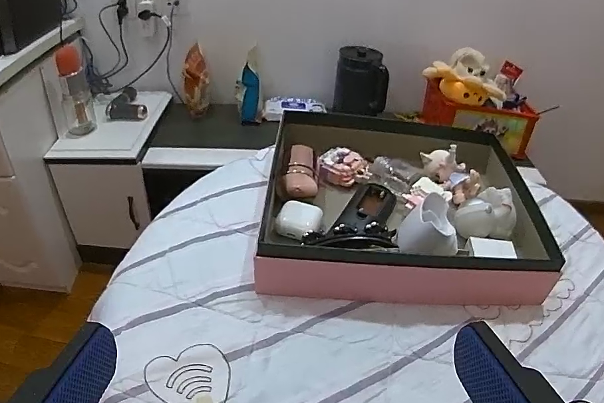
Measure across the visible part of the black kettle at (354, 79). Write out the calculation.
Real size ≈ 15.5 cm
Endpoints: (335, 77), (388, 83)
Size in the image = √((388 − 335)² + (83 − 77)²) = 53 px
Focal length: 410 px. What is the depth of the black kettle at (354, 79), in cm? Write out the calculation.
Depth = focal length × real size / size in the image = 410 × 15.5 / 53 = 119.9 cm
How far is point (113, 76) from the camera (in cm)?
126.7
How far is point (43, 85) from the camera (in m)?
0.975
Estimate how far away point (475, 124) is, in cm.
108.5
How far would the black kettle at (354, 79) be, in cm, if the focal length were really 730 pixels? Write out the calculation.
Depth = focal length × real size / size in the image = 730 × 15.5 / 53 = 213.5 cm
